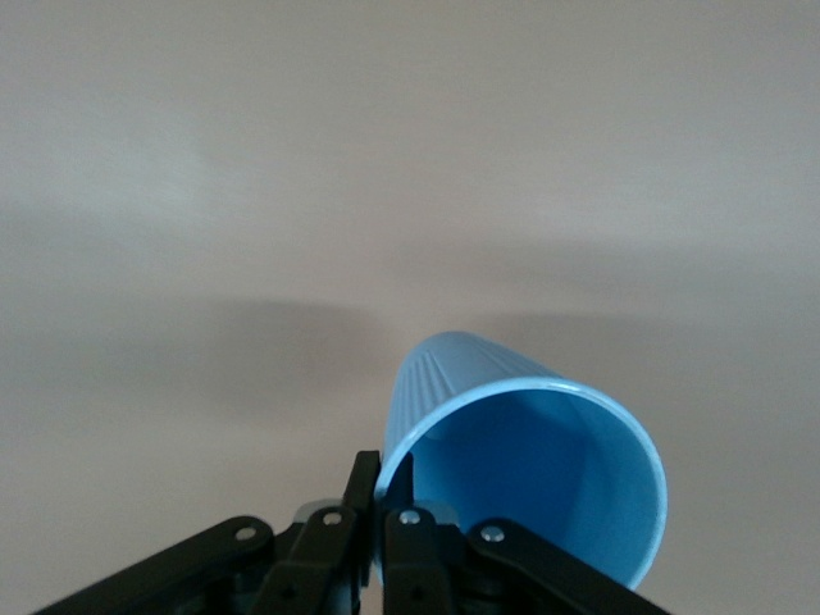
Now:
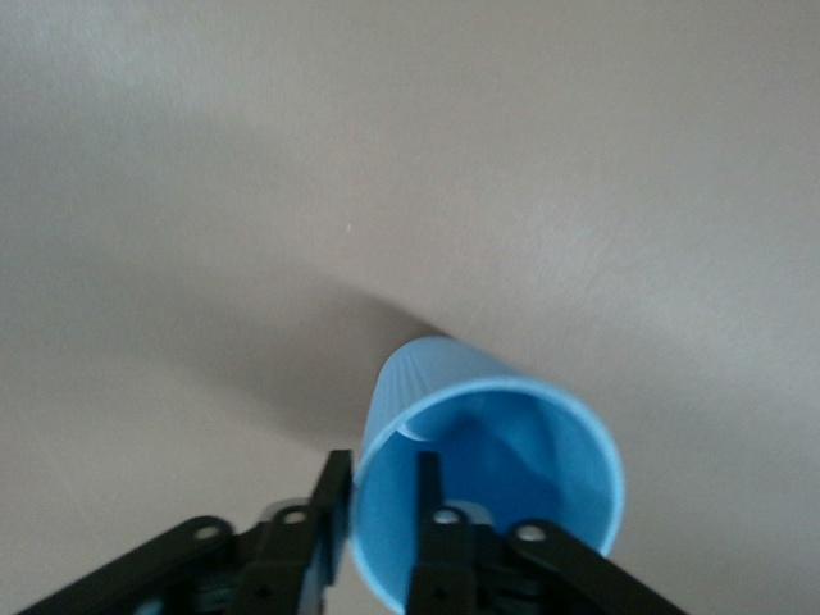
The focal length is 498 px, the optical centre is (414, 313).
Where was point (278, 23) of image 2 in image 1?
[604, 253]
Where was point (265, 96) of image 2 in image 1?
[608, 296]
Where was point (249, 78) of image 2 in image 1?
[596, 290]
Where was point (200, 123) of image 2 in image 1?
[576, 327]
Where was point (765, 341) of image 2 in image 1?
out of view
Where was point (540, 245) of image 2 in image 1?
[790, 312]
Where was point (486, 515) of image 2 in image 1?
on the gripper
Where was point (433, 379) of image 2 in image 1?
moved
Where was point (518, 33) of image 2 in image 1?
[741, 199]
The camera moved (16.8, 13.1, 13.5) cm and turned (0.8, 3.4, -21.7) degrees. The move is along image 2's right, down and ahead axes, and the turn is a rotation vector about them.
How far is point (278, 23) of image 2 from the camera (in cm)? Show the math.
Match in image 1: (604, 253)
Lens distortion: small
Without the rotation = (604, 253) rotated by (-0.8, -3.4, 21.7) degrees = (579, 328)
Shift in y = 328 − 23 = 305 px
Pixels from centre = 328 − 313 = 15 px
Depth = (focal length × move down − pixels from centre × move ahead) ÷ shift = (498 × 13.1 − 15 × 13.5) ÷ 305 = (6523.8 − 202.5) ÷ 305 = 6321.3 ÷ 305 = 20.7 cm
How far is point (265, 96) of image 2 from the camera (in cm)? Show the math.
Match in image 1: (608, 296)
Lens distortion: small
Without the rotation = (608, 296) rotated by (-0.8, -3.4, 21.7) degrees = (567, 369)
Shift in x = 567 − 265 = 302 px
Pixels from centre = 567 − 414 = 153 px
Depth = (focal length × move right − pixels from centre × move ahead) ÷ shift = (498 × 16.8 − 153 × 13.5) ÷ 302 = (8366.4 − 2065.5) ÷ 302 = 6300.9 ÷ 302 = 20.9 cm
